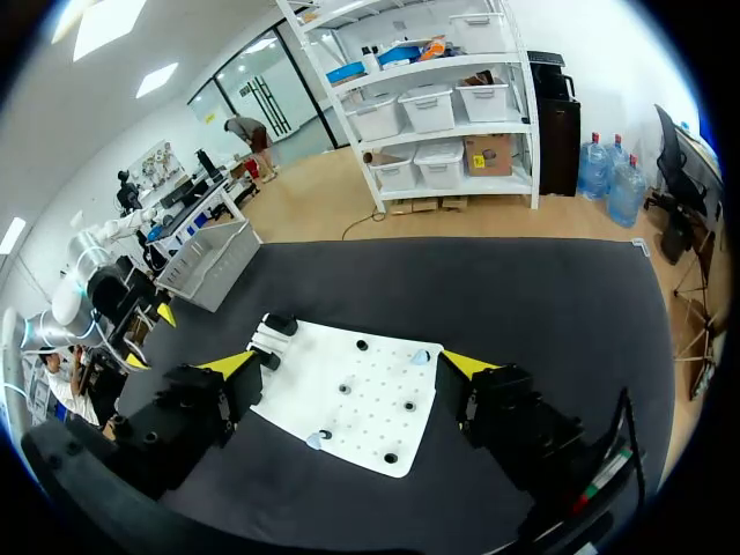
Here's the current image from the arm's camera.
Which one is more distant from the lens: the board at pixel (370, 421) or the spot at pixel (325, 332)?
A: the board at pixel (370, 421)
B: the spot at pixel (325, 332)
B

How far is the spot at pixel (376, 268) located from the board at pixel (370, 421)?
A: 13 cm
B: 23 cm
B

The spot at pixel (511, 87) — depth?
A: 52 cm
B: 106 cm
B

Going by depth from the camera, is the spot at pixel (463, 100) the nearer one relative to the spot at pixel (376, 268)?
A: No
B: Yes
A

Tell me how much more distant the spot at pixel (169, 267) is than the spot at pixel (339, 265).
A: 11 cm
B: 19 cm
B

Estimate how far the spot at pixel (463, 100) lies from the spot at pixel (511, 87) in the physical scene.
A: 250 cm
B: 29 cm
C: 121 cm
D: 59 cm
D

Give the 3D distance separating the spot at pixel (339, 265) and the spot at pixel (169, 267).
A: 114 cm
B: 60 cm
B

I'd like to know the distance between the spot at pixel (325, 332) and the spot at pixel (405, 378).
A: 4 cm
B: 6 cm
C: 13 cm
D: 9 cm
C

